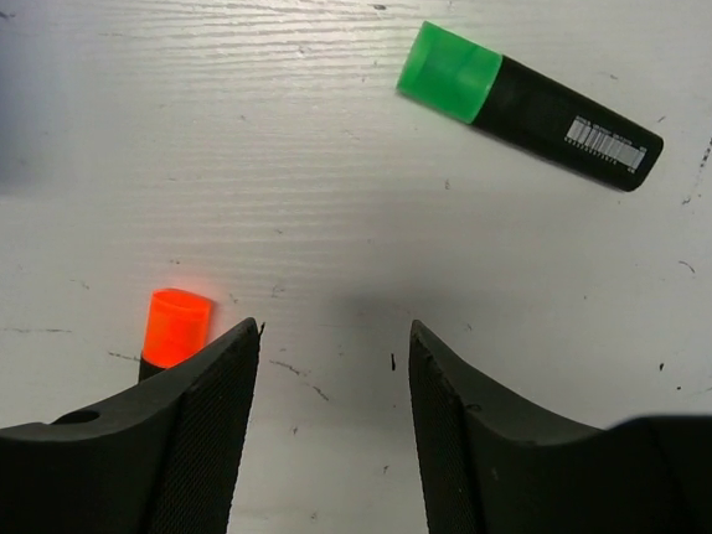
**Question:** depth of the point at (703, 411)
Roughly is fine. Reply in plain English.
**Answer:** Looks like 232 mm.

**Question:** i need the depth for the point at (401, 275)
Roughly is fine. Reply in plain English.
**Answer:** Looks like 218 mm.

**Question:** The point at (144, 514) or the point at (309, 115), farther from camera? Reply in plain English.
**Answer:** I think the point at (309, 115).

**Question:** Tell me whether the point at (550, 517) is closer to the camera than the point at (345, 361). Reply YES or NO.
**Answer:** YES

